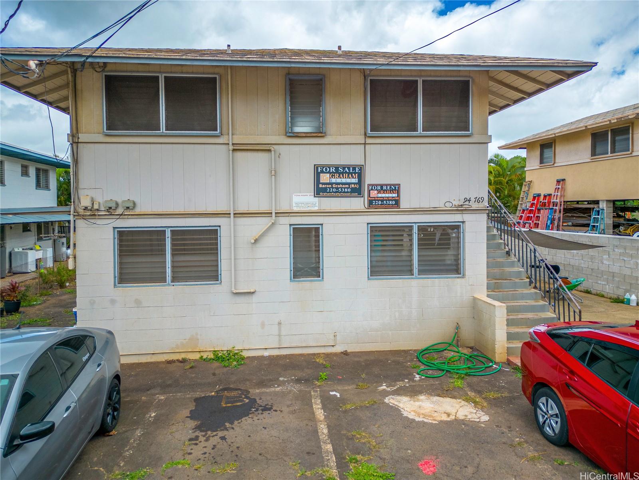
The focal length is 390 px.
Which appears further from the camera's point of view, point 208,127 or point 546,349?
point 208,127

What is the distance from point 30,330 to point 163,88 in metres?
4.89

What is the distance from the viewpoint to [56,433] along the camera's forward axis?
11.1ft

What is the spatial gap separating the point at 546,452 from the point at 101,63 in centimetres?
878

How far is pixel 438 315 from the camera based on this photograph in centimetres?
781

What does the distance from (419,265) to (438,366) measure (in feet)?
6.50

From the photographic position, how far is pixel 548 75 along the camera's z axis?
7.58m

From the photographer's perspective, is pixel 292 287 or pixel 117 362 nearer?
pixel 117 362

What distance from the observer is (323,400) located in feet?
18.7

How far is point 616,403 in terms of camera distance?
3551 mm

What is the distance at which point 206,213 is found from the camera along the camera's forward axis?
23.9 feet

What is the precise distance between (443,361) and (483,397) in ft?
4.32

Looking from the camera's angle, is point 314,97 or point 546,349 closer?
point 546,349

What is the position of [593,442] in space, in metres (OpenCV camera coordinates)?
(2.65, 1.95, 3.79)

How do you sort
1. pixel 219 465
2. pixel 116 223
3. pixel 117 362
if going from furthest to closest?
pixel 116 223, pixel 117 362, pixel 219 465

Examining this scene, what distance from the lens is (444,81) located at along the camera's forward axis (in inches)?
305

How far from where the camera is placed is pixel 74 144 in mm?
7023

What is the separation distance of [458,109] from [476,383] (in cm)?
513

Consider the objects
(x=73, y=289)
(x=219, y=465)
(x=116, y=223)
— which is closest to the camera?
(x=219, y=465)

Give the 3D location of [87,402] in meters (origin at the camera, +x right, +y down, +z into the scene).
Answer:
(-2.41, 1.68, 4.06)

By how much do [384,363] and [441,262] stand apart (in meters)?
2.34

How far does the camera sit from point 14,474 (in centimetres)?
285

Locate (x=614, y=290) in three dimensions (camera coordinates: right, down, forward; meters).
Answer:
(8.98, 1.53, 11.92)
